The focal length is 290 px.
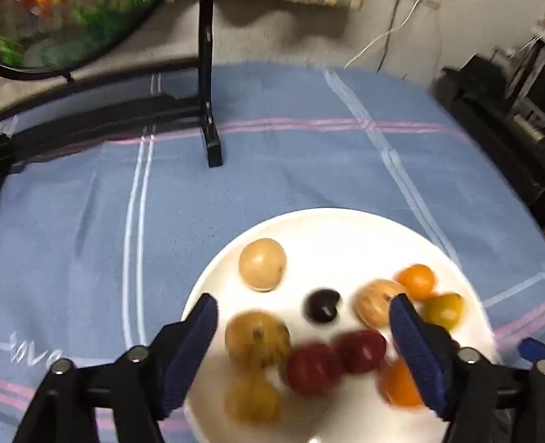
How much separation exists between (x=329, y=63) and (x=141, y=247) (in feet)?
3.226

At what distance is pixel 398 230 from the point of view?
0.834 ft

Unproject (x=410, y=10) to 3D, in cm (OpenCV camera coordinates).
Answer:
(49.5, -80.7, 78.7)

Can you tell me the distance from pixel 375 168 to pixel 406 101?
0.225 m

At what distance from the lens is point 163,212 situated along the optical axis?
285mm

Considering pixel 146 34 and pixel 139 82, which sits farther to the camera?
pixel 146 34

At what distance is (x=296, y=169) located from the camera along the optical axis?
13.00 inches

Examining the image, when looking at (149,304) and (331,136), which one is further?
(331,136)

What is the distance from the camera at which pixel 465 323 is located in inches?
8.20

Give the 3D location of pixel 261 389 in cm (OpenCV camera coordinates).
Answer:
(-0.9, 10.4, 15.9)

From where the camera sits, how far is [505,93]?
825 mm

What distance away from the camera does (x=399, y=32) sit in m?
0.861

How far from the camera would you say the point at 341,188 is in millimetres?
315

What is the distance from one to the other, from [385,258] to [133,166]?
30.1 centimetres

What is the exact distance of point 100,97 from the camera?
0.399 metres

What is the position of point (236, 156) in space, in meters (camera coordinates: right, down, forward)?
(-0.044, -0.079, 0.344)

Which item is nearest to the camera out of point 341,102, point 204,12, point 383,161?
point 204,12

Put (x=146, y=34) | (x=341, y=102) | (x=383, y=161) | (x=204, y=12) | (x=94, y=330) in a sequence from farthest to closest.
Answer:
(x=146, y=34), (x=341, y=102), (x=383, y=161), (x=204, y=12), (x=94, y=330)

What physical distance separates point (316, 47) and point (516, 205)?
852 millimetres

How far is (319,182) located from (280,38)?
0.788 meters

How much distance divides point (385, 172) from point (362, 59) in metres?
0.855

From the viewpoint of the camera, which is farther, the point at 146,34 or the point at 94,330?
the point at 146,34

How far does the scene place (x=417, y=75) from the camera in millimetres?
1018
